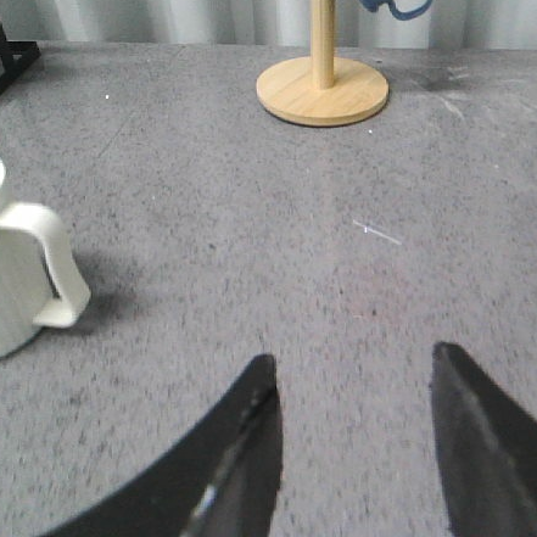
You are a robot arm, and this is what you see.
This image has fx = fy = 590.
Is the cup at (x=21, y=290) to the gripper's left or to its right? Left.
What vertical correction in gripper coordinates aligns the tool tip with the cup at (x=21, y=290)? Down by 2.6 inches.
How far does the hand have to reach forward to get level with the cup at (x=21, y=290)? 7.3 inches.
